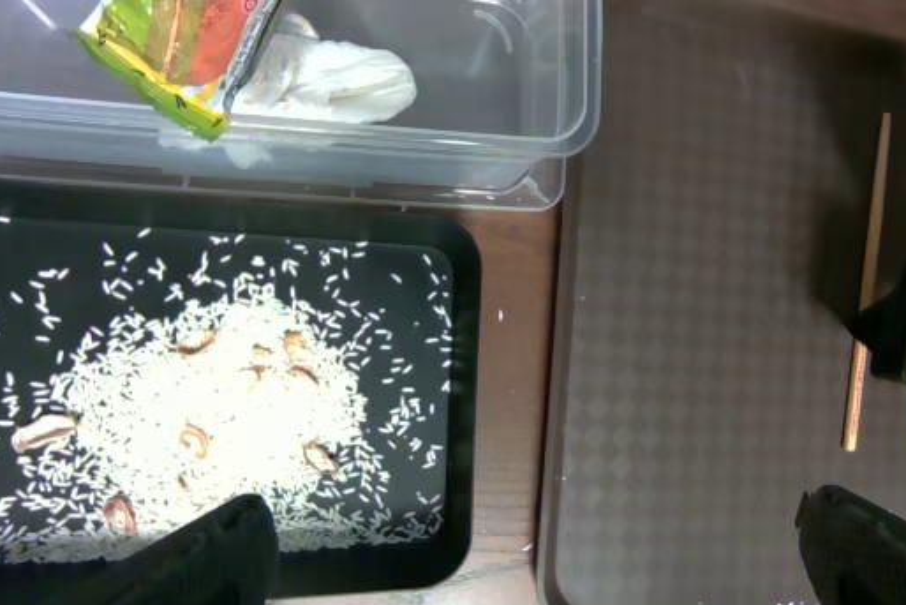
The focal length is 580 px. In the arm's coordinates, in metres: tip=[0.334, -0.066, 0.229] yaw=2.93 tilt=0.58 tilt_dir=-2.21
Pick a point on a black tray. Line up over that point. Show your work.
Black tray: at (64, 217)
Where the gripper would land: (420, 402)
Offset right in the image ≈ -0.178 m
Offset up in the image ≈ 0.093 m
Image right, in the arm's axes = (cos(yaw), sin(yaw)) = (cos(2.93), sin(2.93)) = (-0.978, 0.210)
Image up, in the arm's axes = (-sin(yaw), cos(yaw)) = (-0.210, -0.978)
Move = offset right × image right + offset up × image up = -0.178 × (-0.978, 0.210) + 0.093 × (-0.210, -0.978) = (0.155, -0.128) m
Goal = tip + move = (0.334, -0.066) + (0.155, -0.128) = (0.489, -0.194) m
Length of the move = √(0.155² + (-0.128)²) = 0.201 m
Lined up before the move (within 0.02 m)? 0.201 ≥ 0.02, so no
